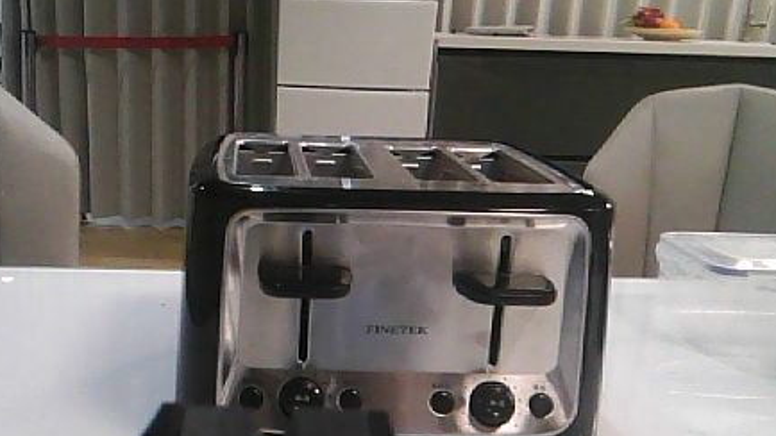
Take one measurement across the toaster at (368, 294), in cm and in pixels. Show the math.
Physical span ~ 24.9 cm
Endpoints: (189, 285), (607, 307)
Span in the image = sqrt((607 - 189)**2 + (307 - 285)**2) = 419 px
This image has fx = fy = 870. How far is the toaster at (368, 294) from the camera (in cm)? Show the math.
Depth = focal length * physical span / span in the image = 870 * 24.9 / 419 = 51.7 cm
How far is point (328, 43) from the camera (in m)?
3.365
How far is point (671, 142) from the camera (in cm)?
169.9
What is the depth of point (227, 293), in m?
0.516
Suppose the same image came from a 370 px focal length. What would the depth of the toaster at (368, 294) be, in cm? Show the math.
Depth = focal length * physical span / span in the image = 370 * 24.9 / 419 = 22.0 cm
